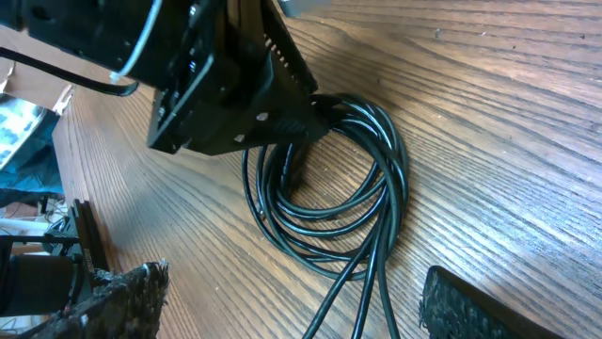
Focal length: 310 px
> how much do we shift the wrist sideways to center the fingers on the coil at (329, 199)
[inches]
Right 0.8 inches.
> How far must you still advance to be level with the coil at (329, 199) in inches?
4.6 inches.
